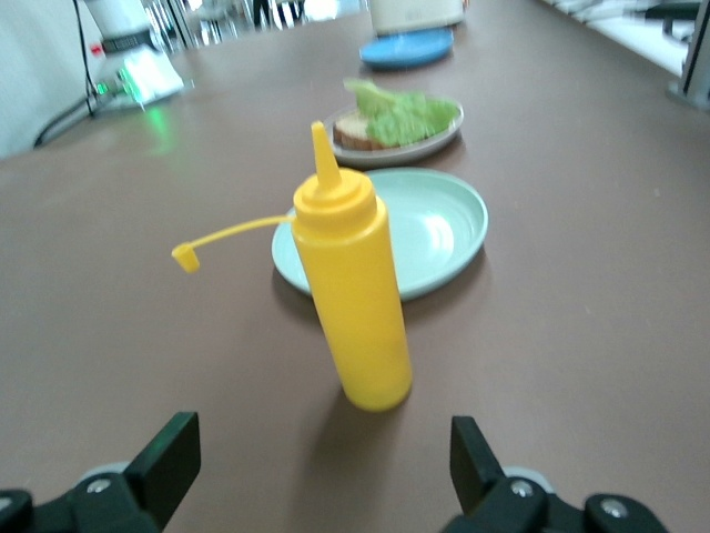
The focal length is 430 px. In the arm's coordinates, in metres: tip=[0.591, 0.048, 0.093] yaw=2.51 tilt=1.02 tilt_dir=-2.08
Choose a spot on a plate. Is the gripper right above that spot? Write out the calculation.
Plate: pixel (443, 141)
Going straight down, the gripper lands at: (372, 520)
Offset right in the image ≈ 0.108 m
Offset up in the image ≈ 0.413 m
Image right, in the arm's axes = (cos(yaw), sin(yaw)) = (cos(2.51), sin(2.51)) = (-0.807, 0.590)
Image up, in the arm's axes = (-sin(yaw), cos(yaw)) = (-0.590, -0.807)
Move = offset right * image right + offset up * image up = 0.108 * (-0.807, 0.590) + 0.413 * (-0.590, -0.807) = (-0.331, -0.270) m
Goal = tip + move = (0.591, 0.048) + (-0.331, -0.270) = (0.260, -0.222) m
Length of the move = sqrt((-0.331)^2 + (-0.270)^2) = 0.427 m
Lined up (within 0.02 m)? 0.427 >= 0.02, so no
